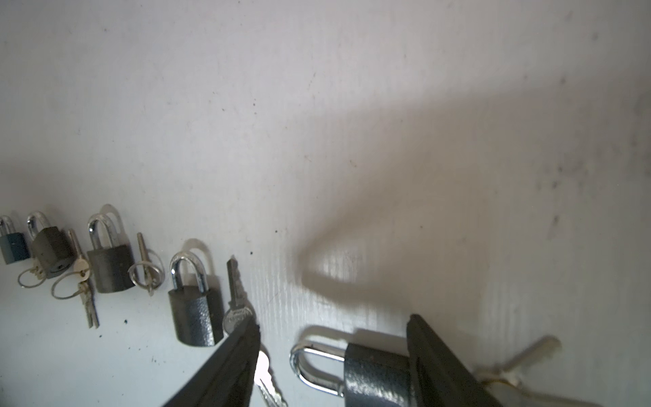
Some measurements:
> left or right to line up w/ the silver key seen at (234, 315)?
left
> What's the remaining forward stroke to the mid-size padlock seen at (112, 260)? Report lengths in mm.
58
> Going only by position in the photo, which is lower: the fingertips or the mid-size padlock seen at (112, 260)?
the fingertips
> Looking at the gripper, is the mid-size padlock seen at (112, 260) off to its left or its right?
left
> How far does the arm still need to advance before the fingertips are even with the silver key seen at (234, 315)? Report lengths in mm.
27
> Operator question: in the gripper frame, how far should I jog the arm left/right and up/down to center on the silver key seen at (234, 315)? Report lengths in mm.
56 to the left, 28 down
